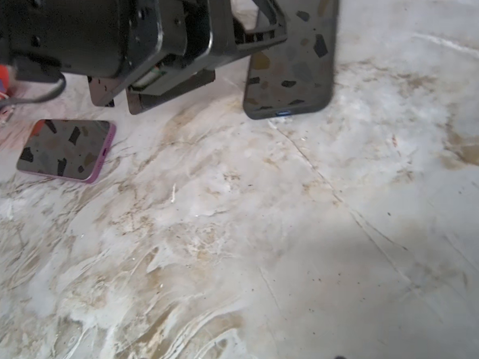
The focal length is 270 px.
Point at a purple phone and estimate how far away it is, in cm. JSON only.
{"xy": [67, 149], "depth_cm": 31.7}
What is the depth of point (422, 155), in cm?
17.3
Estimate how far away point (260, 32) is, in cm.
15.9
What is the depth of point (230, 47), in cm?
12.7
